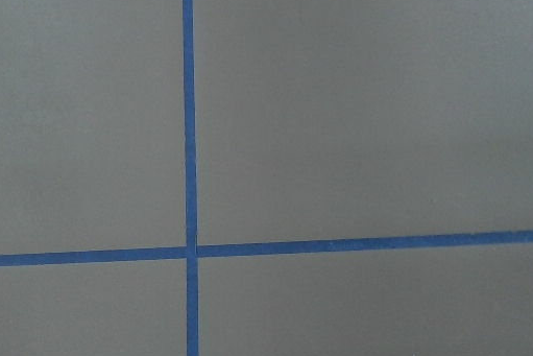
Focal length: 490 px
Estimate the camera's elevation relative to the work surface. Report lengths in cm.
41.6 centimetres

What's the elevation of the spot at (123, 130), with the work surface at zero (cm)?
0.0 centimetres

